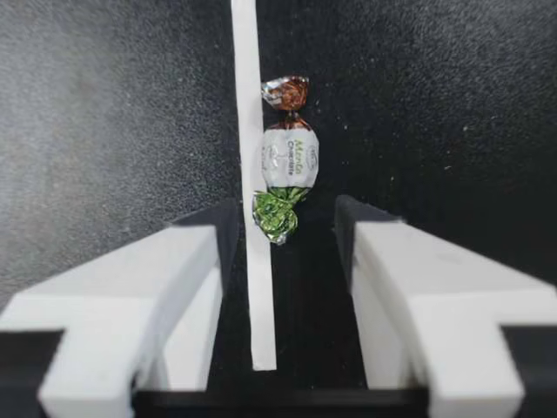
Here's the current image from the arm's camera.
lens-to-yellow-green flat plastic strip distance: not found
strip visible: yes
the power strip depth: can't see any power strip
